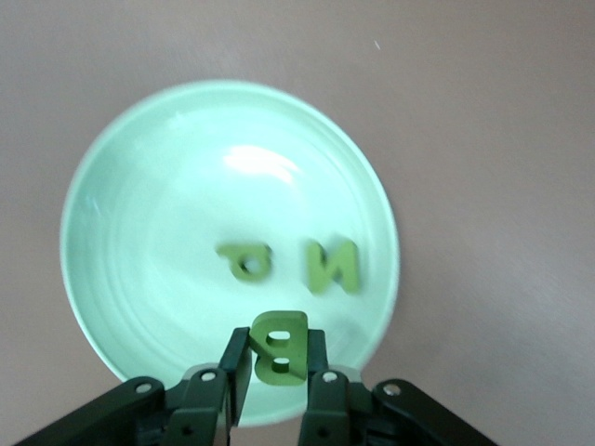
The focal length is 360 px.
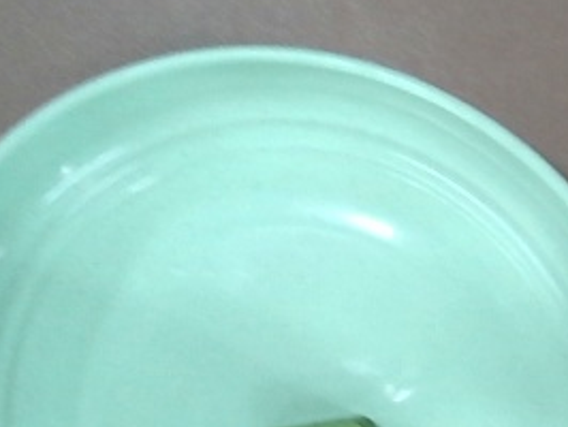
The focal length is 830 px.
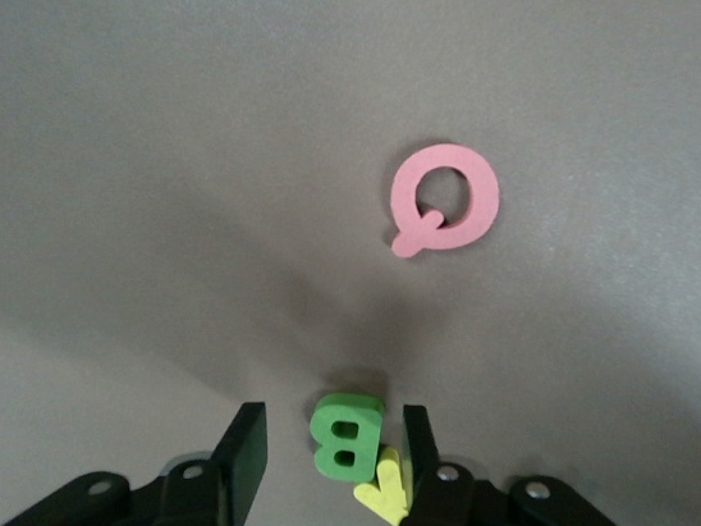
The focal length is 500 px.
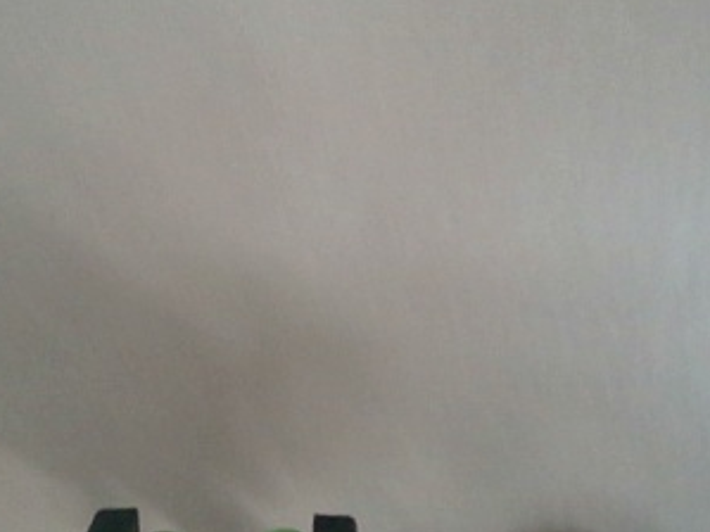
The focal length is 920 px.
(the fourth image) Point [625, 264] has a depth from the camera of 18.3 cm.
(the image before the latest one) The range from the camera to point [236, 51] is 15.0 cm.
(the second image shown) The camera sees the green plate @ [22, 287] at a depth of 22.4 cm.
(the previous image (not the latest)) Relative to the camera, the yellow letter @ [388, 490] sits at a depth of 17.8 cm.
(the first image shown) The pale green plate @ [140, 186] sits 22.4 cm from the camera.
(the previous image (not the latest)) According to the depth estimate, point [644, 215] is 15.2 cm from the camera.
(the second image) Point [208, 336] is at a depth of 21.8 cm.
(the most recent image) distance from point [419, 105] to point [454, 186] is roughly 1.7 cm
